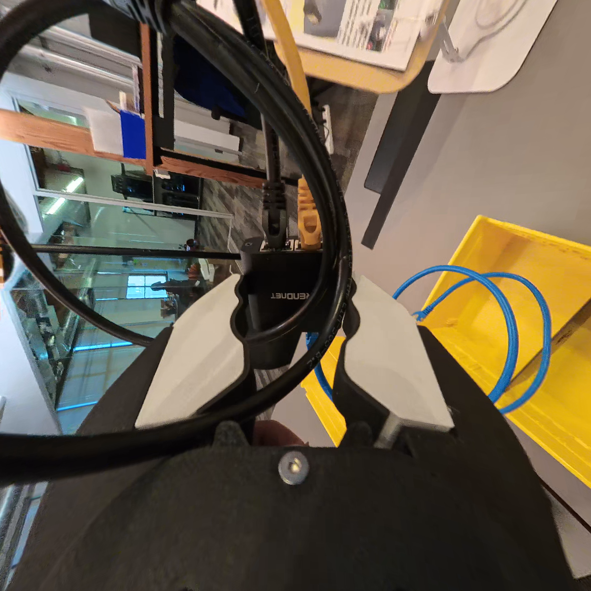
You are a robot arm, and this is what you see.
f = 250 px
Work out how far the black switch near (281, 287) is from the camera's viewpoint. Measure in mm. 128
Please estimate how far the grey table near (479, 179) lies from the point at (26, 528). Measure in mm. 5581
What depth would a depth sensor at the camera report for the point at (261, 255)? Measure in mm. 119
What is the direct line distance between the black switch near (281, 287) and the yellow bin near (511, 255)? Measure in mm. 442
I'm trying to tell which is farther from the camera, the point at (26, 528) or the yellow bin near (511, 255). point at (26, 528)
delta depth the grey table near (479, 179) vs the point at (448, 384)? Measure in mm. 361
